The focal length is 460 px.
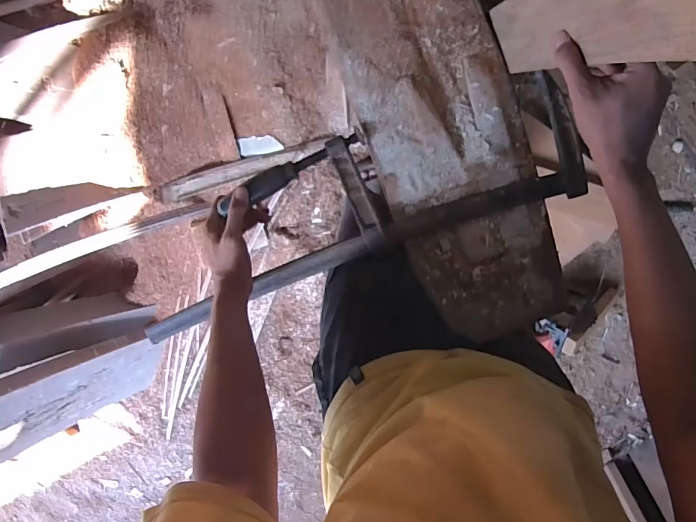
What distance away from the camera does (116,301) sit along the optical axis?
1.197 meters

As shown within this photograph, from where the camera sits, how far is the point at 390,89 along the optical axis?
55.0 cm

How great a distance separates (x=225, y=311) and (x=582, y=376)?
1373mm

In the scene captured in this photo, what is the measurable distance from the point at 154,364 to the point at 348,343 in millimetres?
1085

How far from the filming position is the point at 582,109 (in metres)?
0.339

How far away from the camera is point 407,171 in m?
0.579

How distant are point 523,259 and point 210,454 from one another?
0.479 m

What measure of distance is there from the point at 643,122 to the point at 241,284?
0.477 metres

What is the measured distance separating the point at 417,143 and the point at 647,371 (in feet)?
1.258

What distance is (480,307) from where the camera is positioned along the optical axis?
65.1cm

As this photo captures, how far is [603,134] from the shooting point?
13.12 inches

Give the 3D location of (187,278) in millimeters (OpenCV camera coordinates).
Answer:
(-447, 37, 1217)

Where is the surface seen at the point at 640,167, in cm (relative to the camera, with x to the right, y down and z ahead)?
(24.1, -8.9, 32.7)

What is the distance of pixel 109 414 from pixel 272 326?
2.471 ft

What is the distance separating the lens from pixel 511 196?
0.571 metres

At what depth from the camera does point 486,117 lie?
0.541 metres

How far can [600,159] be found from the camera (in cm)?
34.5

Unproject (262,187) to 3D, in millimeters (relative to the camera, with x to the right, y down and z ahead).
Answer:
(-112, -95, 586)
